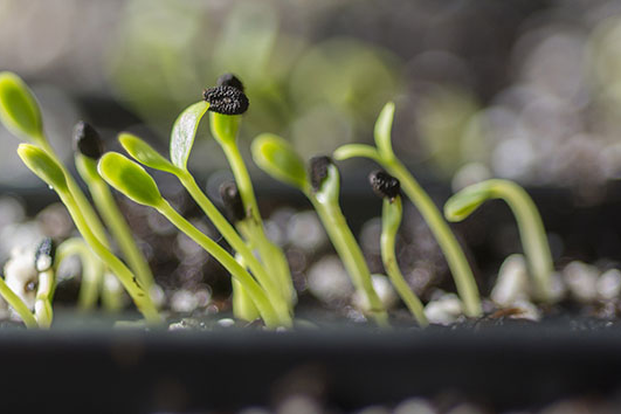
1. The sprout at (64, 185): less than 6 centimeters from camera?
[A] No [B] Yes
[A]
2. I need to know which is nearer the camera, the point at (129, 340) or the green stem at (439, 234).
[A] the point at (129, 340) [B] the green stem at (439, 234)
[A]
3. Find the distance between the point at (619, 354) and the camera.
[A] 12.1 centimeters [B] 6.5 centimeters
[A]
